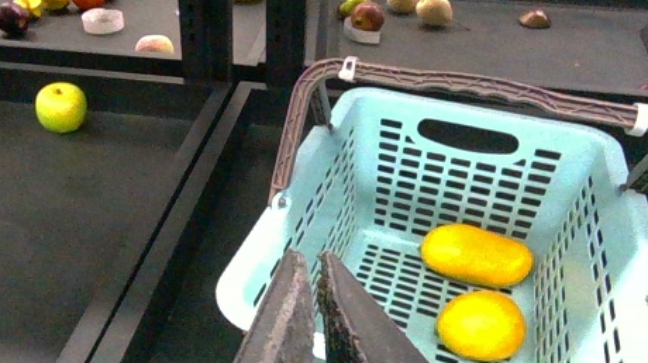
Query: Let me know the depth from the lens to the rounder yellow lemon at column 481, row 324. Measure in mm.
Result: 544
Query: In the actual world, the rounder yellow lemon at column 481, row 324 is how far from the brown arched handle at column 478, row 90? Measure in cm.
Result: 25.9
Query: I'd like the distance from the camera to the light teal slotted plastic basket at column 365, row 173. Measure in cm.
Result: 68.9
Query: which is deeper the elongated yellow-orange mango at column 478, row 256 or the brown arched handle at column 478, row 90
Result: elongated yellow-orange mango
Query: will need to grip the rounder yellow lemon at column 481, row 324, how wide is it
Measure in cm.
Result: 8.6
